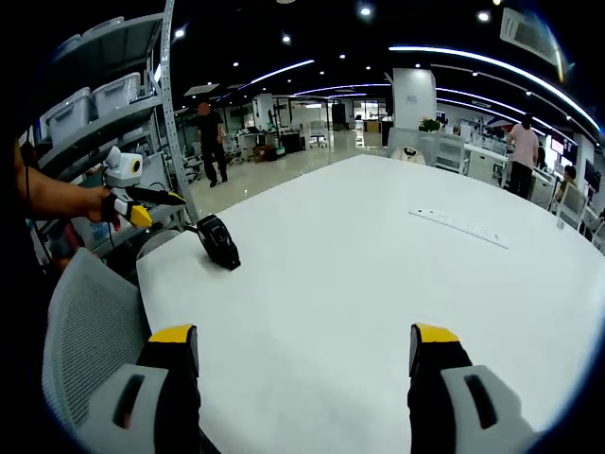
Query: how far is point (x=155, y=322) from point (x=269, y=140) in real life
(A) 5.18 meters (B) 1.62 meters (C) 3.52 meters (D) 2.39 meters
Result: (A) 5.18 meters
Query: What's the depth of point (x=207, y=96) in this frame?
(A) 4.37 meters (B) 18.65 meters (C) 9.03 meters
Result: (A) 4.37 meters
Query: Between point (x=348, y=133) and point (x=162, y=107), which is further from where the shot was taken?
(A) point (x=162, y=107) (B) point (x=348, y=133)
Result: (B) point (x=348, y=133)
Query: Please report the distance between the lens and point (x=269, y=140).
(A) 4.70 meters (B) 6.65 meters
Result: (A) 4.70 meters
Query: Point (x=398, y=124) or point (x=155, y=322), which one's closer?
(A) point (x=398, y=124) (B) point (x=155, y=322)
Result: (B) point (x=155, y=322)
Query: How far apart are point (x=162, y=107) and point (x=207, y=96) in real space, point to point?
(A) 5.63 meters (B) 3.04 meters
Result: (A) 5.63 meters
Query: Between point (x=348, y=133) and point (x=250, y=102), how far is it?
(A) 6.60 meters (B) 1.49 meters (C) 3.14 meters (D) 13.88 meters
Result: (C) 3.14 meters
